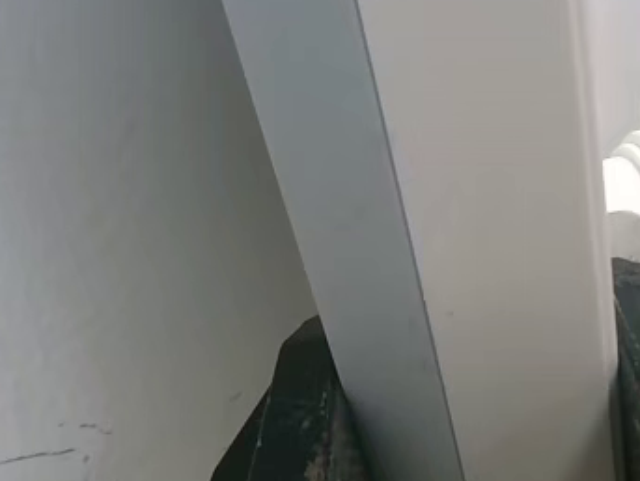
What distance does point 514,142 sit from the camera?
5.9 cm

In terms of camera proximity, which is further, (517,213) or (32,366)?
(32,366)

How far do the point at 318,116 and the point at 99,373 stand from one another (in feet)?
0.208

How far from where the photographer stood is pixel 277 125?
0.218 feet

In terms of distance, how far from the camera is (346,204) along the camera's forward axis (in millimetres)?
65

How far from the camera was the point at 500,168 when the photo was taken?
0.060 metres

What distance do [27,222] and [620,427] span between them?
7.6 centimetres

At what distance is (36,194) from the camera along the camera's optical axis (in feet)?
0.329

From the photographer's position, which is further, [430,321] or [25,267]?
[25,267]

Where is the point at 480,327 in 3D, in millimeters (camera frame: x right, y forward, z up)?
(14, 63, -8)

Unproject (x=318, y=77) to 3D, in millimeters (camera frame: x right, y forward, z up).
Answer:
(0, 63, 14)

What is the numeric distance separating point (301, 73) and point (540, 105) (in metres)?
0.020

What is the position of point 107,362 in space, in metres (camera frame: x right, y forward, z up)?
(-0.030, 0.111, -0.018)

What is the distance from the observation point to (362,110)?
6.2cm

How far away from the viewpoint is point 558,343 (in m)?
0.064

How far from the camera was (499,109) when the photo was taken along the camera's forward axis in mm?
59

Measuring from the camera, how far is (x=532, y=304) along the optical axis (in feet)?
0.206

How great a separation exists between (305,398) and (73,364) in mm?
47

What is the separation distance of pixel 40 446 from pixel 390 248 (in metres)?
0.066

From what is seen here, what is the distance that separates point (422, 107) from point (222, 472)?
39 mm

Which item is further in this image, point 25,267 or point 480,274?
point 25,267
